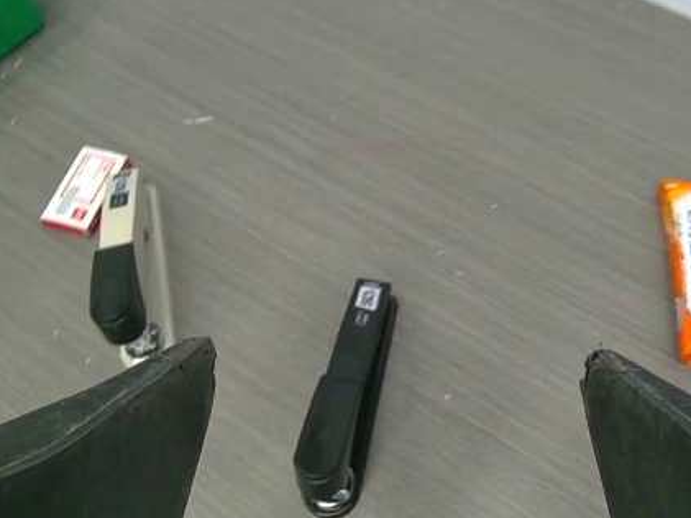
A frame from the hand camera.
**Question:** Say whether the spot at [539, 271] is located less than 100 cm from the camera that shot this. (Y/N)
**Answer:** Y.

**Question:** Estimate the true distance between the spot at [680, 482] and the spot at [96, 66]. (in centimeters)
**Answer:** 60.1 cm.

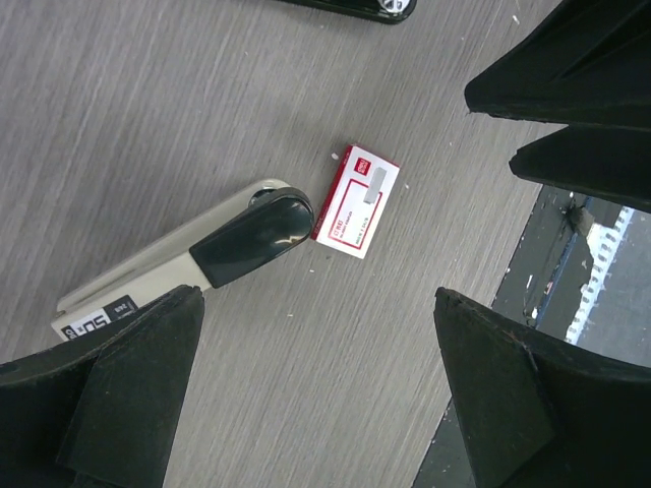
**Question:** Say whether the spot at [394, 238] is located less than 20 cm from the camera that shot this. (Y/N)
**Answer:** N.

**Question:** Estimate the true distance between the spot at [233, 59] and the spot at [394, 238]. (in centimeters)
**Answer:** 16.3 cm.

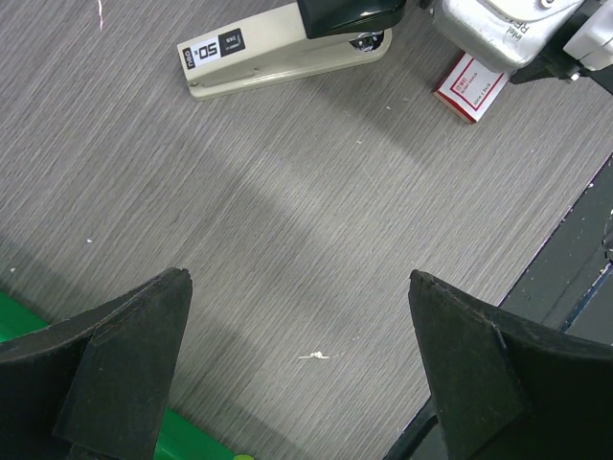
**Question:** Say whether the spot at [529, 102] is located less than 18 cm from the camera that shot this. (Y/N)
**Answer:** N.

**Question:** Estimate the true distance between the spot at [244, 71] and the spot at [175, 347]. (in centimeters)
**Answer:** 18.6 cm.

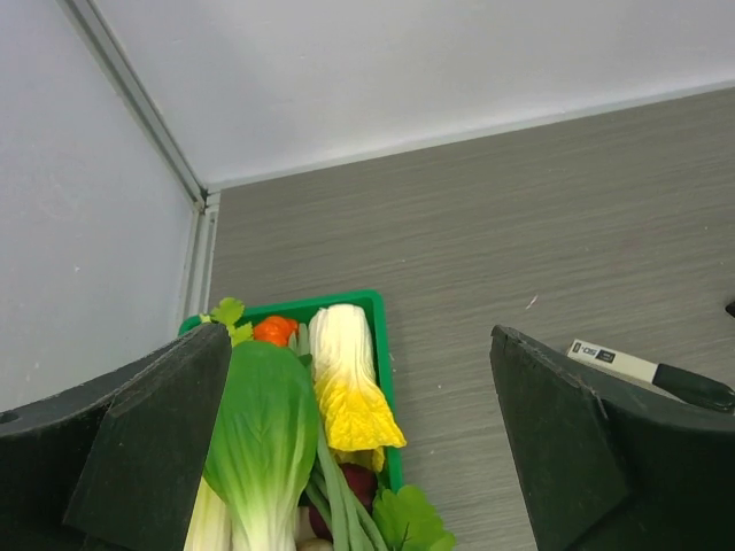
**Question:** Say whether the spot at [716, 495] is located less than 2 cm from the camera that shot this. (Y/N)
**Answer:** N.

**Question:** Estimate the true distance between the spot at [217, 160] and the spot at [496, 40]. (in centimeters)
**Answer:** 48.8 cm.

